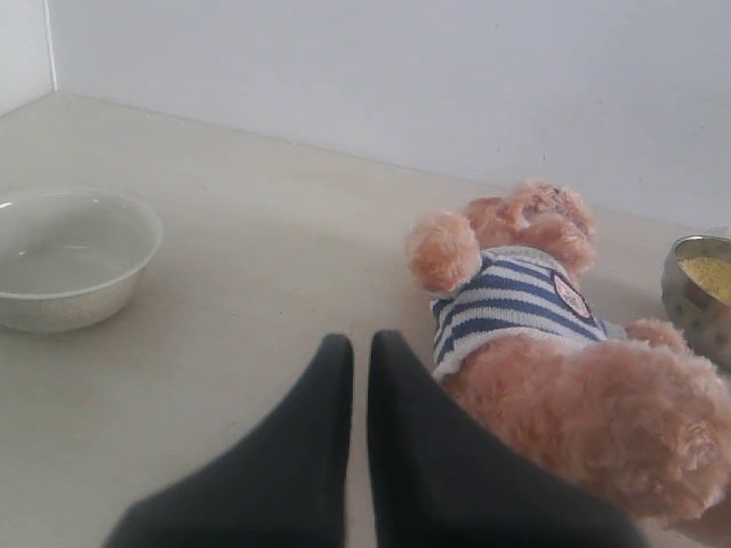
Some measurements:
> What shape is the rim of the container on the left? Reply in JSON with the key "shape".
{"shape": "round"}
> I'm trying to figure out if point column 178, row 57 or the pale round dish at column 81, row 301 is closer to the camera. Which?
the pale round dish at column 81, row 301
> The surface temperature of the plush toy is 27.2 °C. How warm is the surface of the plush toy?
27.2 °C
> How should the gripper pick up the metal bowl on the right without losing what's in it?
Keep it level and lift slowly
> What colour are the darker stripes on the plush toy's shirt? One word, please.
Blue
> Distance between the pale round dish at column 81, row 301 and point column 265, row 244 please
approximately 17.7 cm
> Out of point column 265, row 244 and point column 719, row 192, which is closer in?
point column 265, row 244
